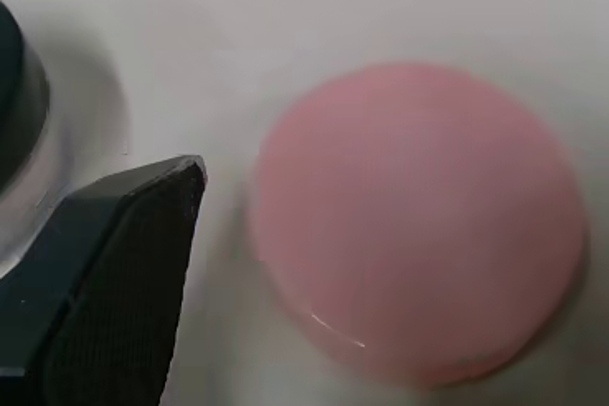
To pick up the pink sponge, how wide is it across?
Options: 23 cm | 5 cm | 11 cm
5 cm
